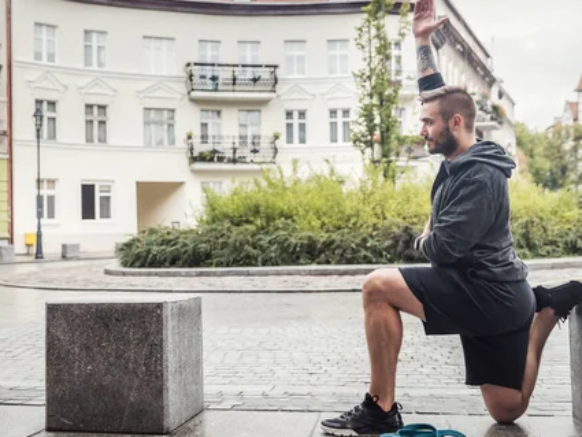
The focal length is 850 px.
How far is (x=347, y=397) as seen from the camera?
5585mm

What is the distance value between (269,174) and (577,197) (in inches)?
409

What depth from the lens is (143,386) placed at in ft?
14.6

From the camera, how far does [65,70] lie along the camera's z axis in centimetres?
3721

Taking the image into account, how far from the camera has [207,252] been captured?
18.8 metres

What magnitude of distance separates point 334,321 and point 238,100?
31.6 m

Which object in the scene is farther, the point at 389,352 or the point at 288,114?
the point at 288,114

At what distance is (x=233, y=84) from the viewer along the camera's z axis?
133 ft

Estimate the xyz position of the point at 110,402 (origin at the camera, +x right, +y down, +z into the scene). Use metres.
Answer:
(-0.97, 0.98, 4.49)

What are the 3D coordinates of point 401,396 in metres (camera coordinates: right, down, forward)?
(0.73, 1.18, 5.66)

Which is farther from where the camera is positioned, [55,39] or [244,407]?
[55,39]

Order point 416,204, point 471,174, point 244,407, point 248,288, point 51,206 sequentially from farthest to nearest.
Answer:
point 51,206
point 416,204
point 248,288
point 244,407
point 471,174

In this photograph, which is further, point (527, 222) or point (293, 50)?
point (293, 50)

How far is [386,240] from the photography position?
59.9 feet

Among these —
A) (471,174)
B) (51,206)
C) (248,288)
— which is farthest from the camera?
(51,206)

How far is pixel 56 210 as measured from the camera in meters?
36.8

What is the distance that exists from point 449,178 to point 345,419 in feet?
4.38

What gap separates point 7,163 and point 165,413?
32174mm

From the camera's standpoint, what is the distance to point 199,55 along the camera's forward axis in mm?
40859

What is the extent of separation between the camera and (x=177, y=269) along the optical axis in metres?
18.0

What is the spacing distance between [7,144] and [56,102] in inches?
142

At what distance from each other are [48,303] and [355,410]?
176 centimetres

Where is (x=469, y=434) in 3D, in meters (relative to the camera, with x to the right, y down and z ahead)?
(0.90, 1.10, 4.37)
